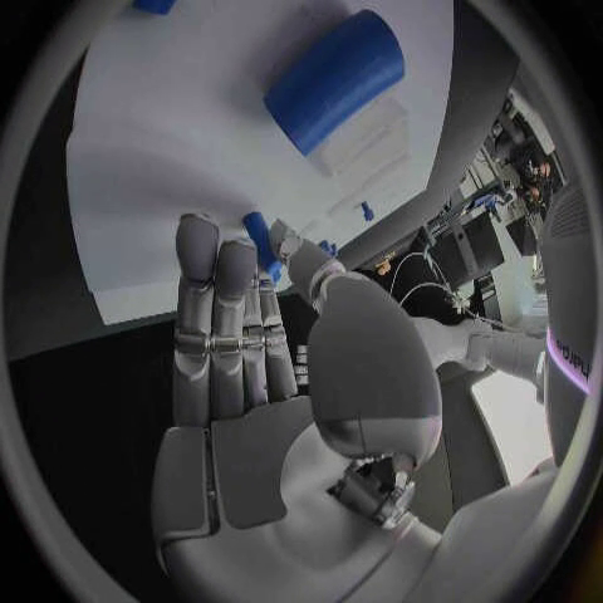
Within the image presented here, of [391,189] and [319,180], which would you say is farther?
[391,189]

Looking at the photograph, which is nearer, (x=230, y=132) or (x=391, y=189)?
(x=230, y=132)

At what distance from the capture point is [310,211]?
17.3cm

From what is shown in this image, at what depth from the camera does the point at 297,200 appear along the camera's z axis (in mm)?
146

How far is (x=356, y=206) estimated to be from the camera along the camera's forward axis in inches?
7.87

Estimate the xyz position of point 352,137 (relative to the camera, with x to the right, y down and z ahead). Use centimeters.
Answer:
(4.2, -9.9, 10.1)

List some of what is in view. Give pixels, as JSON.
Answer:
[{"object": "cylinder", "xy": [332, 78]}]

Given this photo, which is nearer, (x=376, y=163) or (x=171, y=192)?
(x=171, y=192)

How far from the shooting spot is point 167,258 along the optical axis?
0.380 feet

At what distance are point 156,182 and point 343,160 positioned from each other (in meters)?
0.135

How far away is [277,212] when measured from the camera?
149 mm

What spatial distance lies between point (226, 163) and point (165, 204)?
0.140 feet

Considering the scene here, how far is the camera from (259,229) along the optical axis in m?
0.118

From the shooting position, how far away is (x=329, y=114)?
50 mm

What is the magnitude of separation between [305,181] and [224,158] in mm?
71

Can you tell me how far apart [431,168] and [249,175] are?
0.263 metres

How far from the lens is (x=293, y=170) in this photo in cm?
11.1

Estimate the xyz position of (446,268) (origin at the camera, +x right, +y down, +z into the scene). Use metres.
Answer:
(1.076, -0.190, 0.929)
